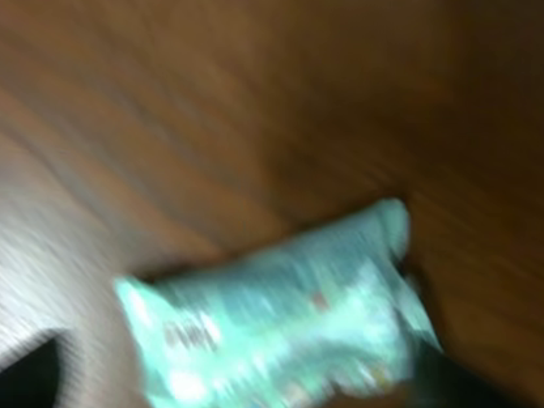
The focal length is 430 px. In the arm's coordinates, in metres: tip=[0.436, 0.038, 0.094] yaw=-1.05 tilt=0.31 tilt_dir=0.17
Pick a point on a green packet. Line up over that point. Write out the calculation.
Green packet: pixel (268, 331)
Spot straight below the gripper: (211, 258)
Gap right in the image ≈ 0.022 m
Gap up in the image ≈ -0.024 m
Image right, in the arm's axes = (cos(yaw), sin(yaw)) = (cos(-1.05), sin(-1.05)) = (0.498, -0.867)
Image up, in the arm's axes = (-sin(yaw), cos(yaw)) = (0.867, 0.498)
Move = gap right * image right + gap up * image up = 0.022 * (0.498, -0.867) + (-0.024) * (0.867, 0.498) = (-0.010, -0.031) m
New position = tip + move = (0.436, 0.038) + (-0.010, -0.031) = (0.426, 0.007) m
Length of the move = sqrt((-0.010)^2 + (-0.031)^2) = 0.033 m
Lined up already (within 0.02 m)? 0.033 >= 0.02, so no
